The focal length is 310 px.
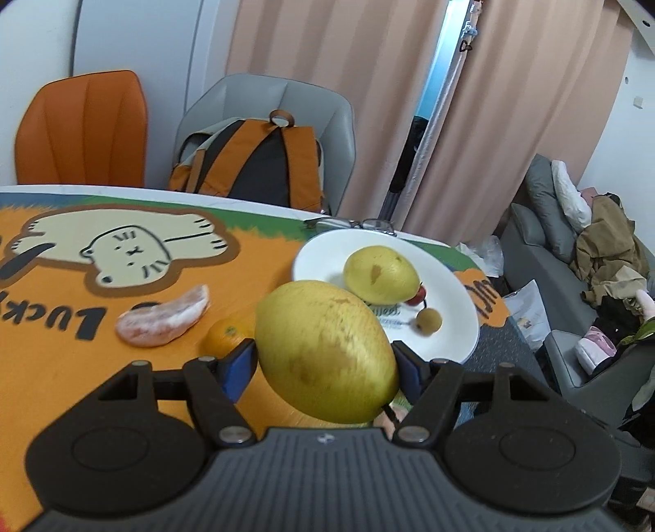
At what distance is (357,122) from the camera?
1.34 metres

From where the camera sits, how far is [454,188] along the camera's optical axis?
1593 mm

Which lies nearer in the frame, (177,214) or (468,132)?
(177,214)

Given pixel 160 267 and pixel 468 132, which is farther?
pixel 468 132

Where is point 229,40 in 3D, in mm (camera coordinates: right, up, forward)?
(-411, 1006, 985)

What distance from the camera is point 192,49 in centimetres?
69.1

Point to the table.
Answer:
[53, 368]

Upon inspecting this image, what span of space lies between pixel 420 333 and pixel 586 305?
159.3 cm

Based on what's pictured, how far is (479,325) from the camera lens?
14.00 inches

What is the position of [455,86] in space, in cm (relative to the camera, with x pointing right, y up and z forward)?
(64.2, 91.1, 118.8)

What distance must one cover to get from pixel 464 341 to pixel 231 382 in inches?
9.68

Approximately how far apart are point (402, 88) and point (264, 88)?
854 mm

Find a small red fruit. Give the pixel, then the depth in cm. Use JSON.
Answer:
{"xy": [418, 296], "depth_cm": 33.0}

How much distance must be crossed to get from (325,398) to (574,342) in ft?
4.02

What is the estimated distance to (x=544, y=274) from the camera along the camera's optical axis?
1.39 m

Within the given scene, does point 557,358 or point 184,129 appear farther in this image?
point 557,358

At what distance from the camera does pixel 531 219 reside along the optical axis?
5.227 feet

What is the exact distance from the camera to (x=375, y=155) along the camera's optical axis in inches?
57.61

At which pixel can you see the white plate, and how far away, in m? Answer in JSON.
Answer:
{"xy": [328, 254], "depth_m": 0.338}

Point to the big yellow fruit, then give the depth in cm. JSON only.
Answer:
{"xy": [326, 352], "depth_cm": 11.3}

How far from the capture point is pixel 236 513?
0.04 m
